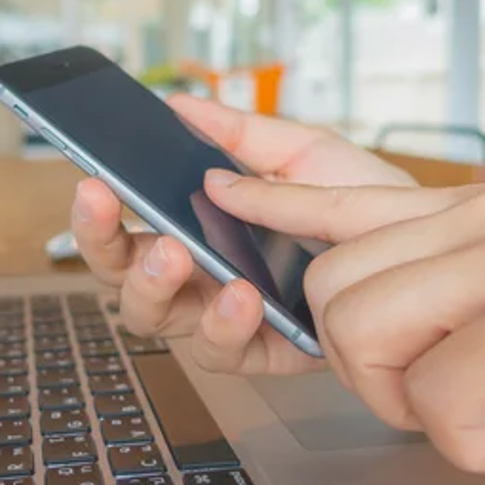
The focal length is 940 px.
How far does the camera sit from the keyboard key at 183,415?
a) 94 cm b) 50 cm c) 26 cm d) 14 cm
c
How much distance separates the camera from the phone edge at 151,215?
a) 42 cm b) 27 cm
b
